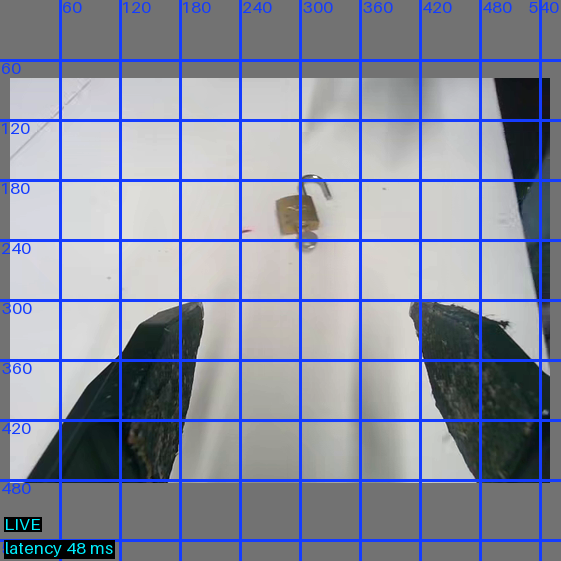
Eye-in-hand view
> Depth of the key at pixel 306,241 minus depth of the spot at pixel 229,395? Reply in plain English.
The key at pixel 306,241 sits 45 millimetres further back.
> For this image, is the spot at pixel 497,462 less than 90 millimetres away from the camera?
Yes
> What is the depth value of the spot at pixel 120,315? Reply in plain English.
Somewhere near 183 millimetres.
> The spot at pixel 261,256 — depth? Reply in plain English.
Around 199 millimetres.
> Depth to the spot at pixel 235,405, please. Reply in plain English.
Somewhere near 155 millimetres.
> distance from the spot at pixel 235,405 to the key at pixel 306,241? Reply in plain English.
My estimate is 102 millimetres.
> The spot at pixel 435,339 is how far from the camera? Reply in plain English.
It's about 89 millimetres away.
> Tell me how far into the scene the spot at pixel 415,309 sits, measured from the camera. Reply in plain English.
Depth: 101 millimetres.
